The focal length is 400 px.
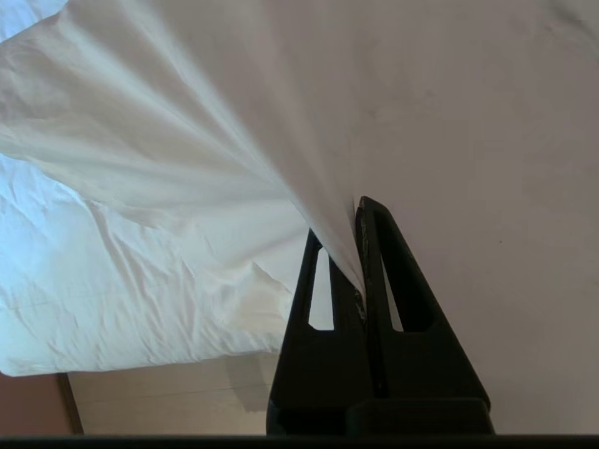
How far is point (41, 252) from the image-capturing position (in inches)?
30.55

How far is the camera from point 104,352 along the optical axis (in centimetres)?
74.0

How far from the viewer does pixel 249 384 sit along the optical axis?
56.31 inches

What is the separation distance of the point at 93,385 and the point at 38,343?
114.2 cm

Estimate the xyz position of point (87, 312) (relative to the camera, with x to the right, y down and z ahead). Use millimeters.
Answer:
(-375, 157, 735)

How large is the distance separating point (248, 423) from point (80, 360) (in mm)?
851

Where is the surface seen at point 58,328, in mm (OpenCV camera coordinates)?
(-451, 196, 777)

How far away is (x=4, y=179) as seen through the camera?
0.804 meters

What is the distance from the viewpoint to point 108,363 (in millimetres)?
747

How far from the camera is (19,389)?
1.654 m

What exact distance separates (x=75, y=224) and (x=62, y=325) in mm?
199

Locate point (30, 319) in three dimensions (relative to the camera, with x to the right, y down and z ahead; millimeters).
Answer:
(-522, 186, 811)

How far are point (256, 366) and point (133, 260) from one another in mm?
864

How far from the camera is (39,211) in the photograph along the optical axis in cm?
76.7

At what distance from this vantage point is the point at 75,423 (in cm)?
180.2

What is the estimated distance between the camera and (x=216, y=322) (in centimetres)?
60.9
